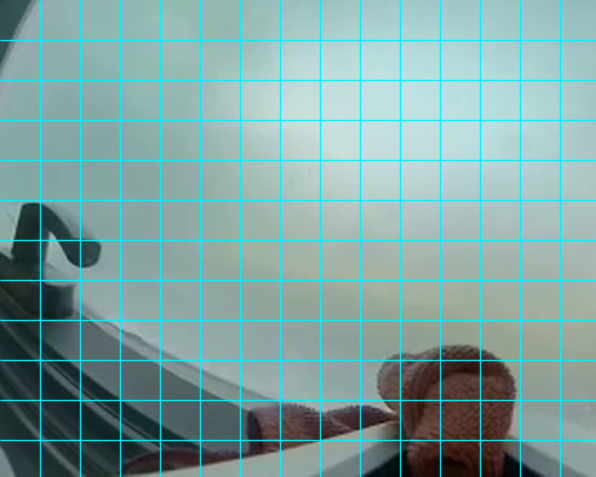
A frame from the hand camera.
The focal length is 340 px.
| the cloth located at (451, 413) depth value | 7 centimetres |
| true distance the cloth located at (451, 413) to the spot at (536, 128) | 12 centimetres |
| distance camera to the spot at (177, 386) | 17 centimetres |
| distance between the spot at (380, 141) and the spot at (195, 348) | 14 centimetres |
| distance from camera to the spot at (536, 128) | 12 centimetres |
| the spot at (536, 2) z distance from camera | 12 centimetres |
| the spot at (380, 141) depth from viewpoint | 15 centimetres |
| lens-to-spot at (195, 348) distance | 19 centimetres |
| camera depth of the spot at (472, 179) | 13 centimetres |
